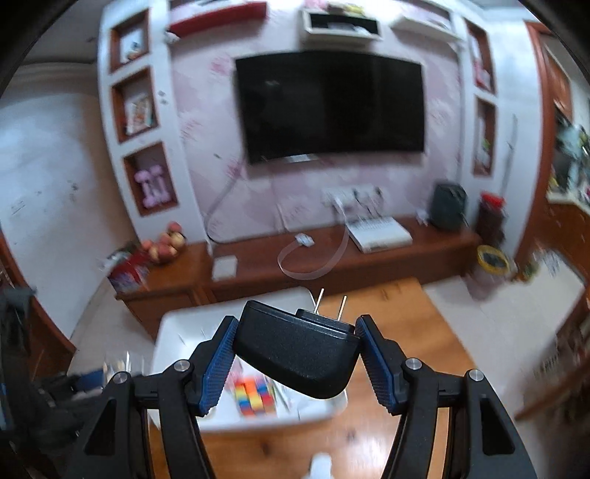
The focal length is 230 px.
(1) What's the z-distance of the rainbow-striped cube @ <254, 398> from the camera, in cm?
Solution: 28.7
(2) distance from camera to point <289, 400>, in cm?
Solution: 31.1
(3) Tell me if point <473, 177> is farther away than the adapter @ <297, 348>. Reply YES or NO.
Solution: YES
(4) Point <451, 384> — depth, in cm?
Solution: 6.4
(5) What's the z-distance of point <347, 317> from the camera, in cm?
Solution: 46.9
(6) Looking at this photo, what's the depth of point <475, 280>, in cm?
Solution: 114.0
